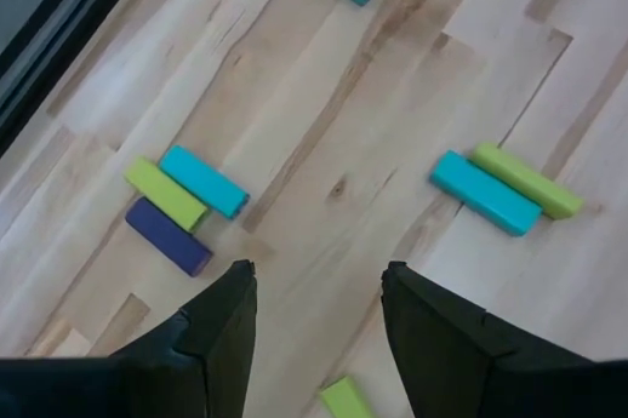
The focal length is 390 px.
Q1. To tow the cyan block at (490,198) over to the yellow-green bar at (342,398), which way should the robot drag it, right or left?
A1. left

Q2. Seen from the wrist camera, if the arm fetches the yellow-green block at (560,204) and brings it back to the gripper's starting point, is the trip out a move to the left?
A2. no

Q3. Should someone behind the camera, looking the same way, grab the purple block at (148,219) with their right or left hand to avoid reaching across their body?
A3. left

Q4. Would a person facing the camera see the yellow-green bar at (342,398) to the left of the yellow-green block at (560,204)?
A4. no

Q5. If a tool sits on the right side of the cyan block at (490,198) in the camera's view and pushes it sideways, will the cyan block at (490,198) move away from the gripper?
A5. no

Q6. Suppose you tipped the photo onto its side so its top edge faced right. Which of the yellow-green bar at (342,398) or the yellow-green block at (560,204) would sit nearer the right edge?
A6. the yellow-green block

